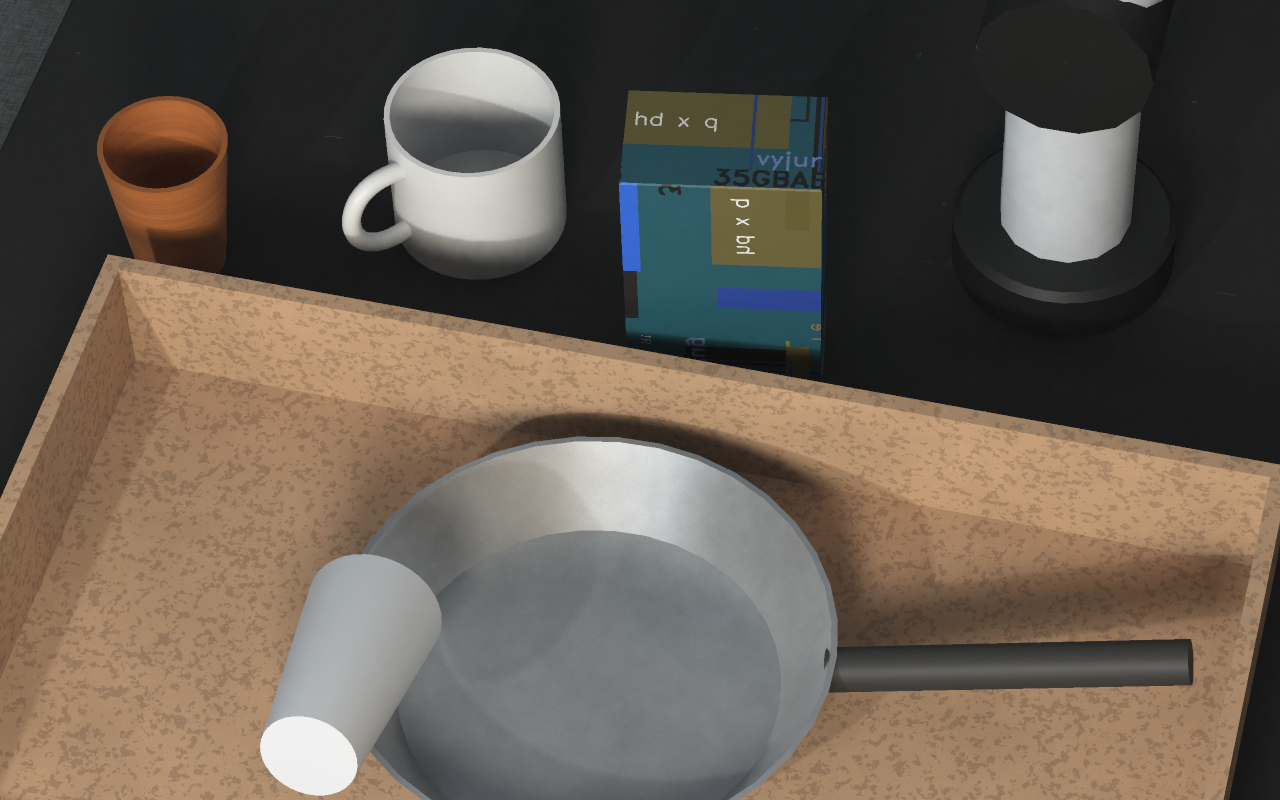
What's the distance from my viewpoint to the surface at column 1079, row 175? 2.12 m
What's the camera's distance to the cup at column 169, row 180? 2.23 m
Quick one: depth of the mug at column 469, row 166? 2.27 m
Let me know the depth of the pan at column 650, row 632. 2.07 m
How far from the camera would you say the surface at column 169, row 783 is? 2.02 m
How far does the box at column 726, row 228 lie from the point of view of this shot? 2.04 m
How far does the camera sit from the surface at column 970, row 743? 2.03 m
